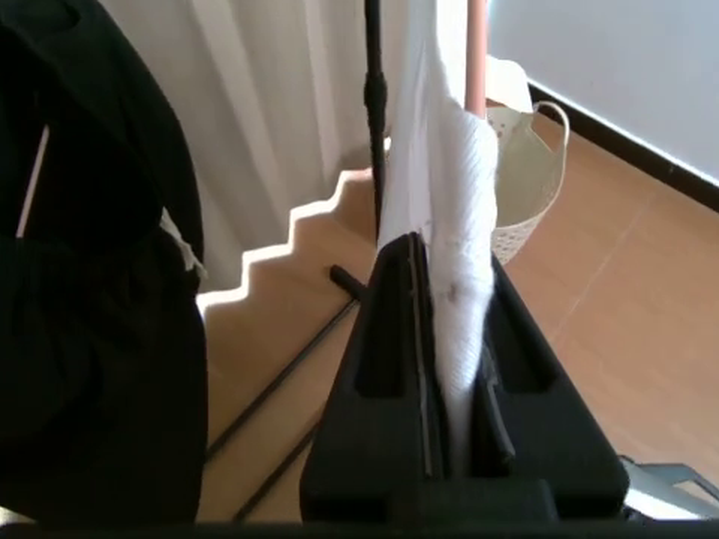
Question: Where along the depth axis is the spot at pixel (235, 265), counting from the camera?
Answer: 135.1 cm

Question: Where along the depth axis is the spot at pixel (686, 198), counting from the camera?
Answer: 144.2 cm

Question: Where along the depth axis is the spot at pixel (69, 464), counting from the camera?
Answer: 39.2 cm

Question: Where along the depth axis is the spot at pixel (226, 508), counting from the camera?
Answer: 114.6 cm

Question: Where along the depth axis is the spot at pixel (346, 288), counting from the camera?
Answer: 137.8 cm

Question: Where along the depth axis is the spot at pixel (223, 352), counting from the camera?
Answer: 132.2 cm

